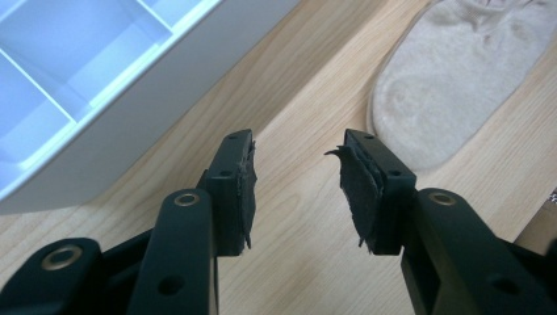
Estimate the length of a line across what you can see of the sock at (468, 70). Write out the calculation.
Actual size ≈ 8.5 cm
Opposite edges: (416, 23), (502, 102)
Size in the image = √((502 - 416)² + (102 - 23)²) = 117 px
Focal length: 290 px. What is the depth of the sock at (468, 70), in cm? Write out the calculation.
Distance from the camera = focal length · actual size / size in the image = 290 · 8.5 / 117 = 21.1 cm
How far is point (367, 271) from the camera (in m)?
0.18
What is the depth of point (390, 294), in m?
0.18
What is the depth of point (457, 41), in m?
0.21
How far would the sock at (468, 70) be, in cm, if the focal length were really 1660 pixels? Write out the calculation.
Distance from the camera = focal length · actual size / size in the image = 1660 · 8.5 / 117 = 120.6 cm
